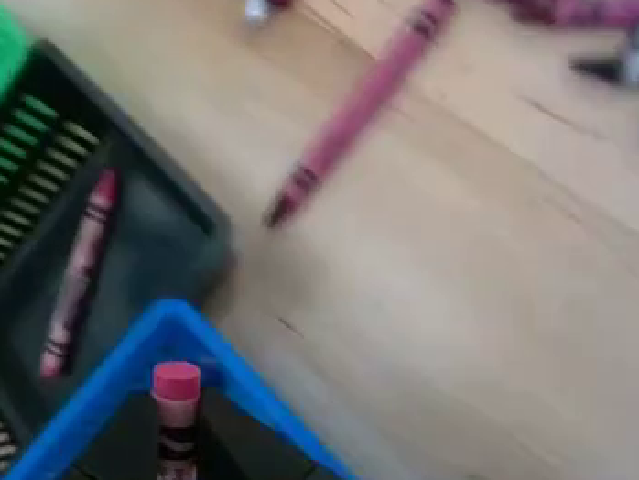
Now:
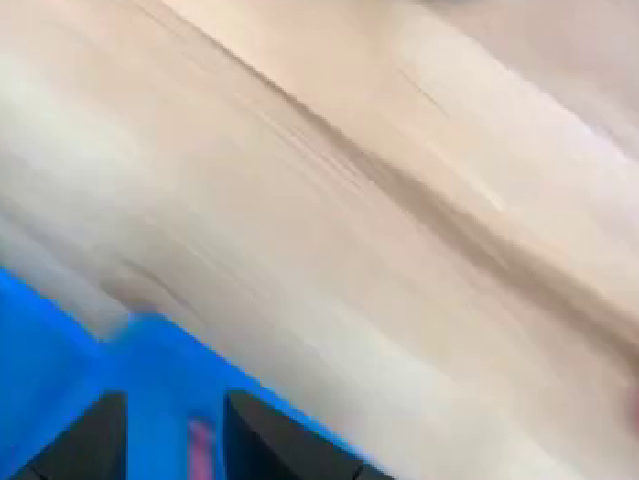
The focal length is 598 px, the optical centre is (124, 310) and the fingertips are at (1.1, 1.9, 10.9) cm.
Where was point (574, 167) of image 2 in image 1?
out of view
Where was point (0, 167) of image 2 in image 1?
[329, 334]
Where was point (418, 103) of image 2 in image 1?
out of view
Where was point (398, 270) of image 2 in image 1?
out of view
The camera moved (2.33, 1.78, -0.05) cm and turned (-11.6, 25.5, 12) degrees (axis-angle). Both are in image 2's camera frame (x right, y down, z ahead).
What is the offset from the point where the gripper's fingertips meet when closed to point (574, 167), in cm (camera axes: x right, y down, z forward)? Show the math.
Match in image 1: out of view, so can't triangulate
Depth: about 19.1 cm
Right of the camera: about 14.6 cm
Down from the camera: about -4.6 cm
Offset = (right, down, depth) - fingertips = (14.6, -4.6, 19.1) - (1.1, 1.9, 10.9) = (13.5, -6.5, 8.2) cm
Between the fingers? no
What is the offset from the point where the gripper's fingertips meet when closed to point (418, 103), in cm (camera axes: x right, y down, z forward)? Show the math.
Match in image 1: out of view, so can't triangulate
Depth: about 19.3 cm
Right of the camera: about 9.6 cm
Down from the camera: about -6.8 cm
Offset = (right, down, depth) - fingertips = (9.6, -6.8, 19.3) - (1.1, 1.9, 10.9) = (8.5, -8.7, 8.4) cm
Between the fingers? no
